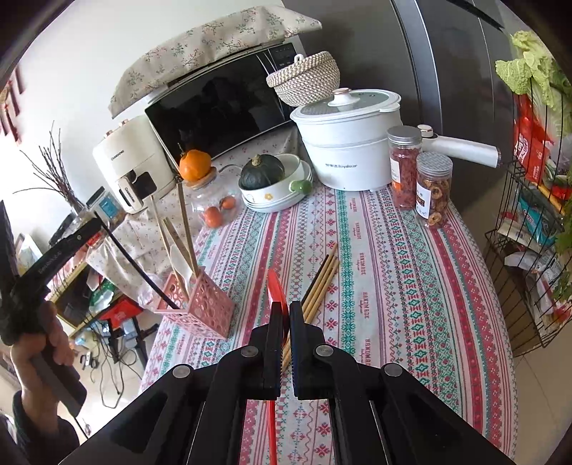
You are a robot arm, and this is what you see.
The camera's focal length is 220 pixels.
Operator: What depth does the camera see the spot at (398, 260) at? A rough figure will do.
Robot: ~305 millimeters.
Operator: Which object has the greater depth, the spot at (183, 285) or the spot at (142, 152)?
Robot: The spot at (142, 152).
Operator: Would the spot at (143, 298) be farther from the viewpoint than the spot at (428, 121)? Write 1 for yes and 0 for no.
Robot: 1
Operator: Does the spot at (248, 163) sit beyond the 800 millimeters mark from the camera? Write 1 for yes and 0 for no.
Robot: 0
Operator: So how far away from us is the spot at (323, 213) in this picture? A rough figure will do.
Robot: ~428 millimeters.
